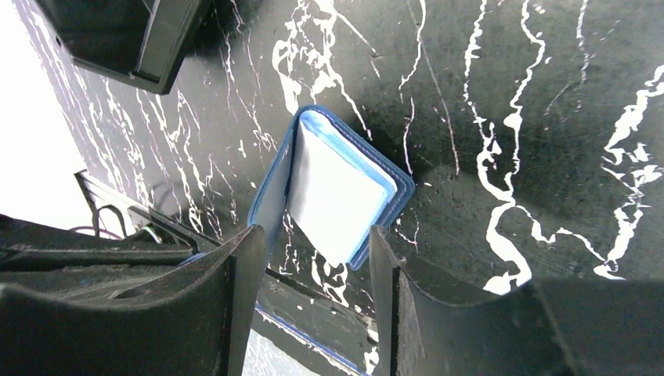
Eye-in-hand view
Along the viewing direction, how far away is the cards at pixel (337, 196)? 0.195 m.
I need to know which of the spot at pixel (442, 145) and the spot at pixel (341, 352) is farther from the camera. The spot at pixel (341, 352).
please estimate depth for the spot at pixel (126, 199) 0.563 m.
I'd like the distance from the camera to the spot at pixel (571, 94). 0.138 m.
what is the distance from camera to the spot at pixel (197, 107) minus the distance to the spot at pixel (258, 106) 0.052 m.
